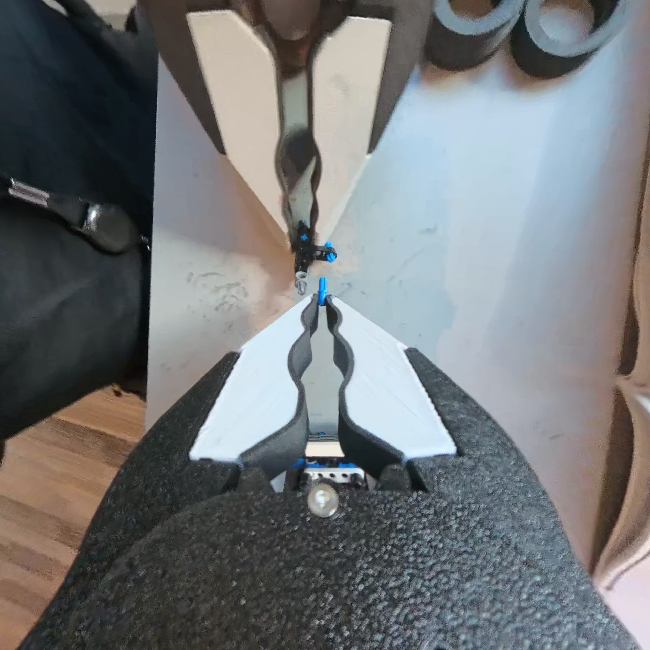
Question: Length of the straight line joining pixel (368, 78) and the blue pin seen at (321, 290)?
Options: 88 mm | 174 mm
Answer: 88 mm

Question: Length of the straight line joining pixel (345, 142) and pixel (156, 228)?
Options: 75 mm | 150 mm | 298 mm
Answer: 150 mm

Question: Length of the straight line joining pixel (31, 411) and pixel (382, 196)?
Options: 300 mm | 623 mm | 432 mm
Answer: 300 mm

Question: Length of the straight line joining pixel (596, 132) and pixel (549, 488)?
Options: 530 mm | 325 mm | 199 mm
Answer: 199 mm

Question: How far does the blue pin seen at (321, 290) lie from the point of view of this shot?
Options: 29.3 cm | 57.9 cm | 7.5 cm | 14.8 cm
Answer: 14.8 cm

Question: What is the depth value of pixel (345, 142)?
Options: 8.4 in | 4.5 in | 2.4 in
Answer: 4.5 in

